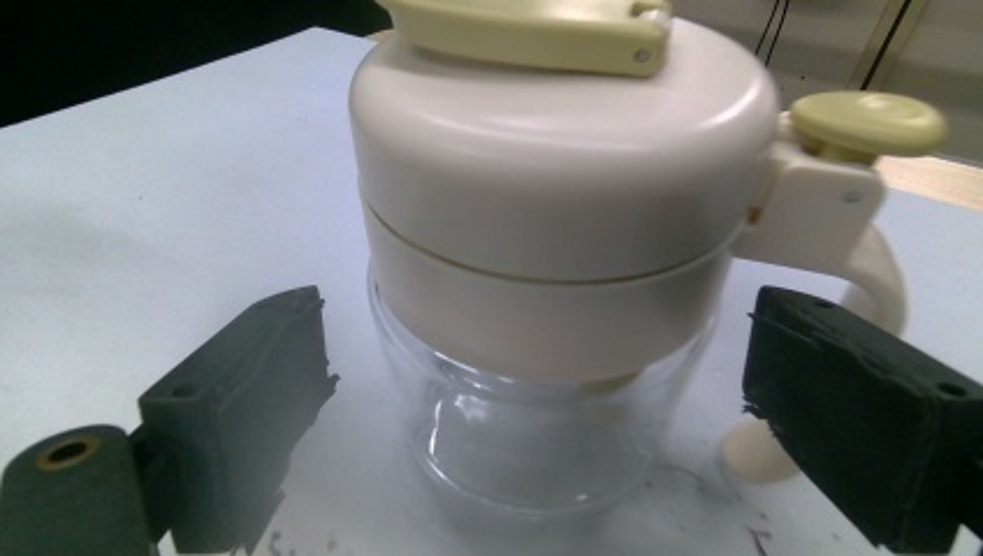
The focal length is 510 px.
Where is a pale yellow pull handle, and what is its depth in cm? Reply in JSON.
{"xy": [583, 35], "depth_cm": 7.7}
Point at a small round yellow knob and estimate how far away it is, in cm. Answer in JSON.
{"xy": [854, 123], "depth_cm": 7.8}
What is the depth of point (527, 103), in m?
0.073
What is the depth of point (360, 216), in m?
0.249
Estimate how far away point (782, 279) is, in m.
0.212
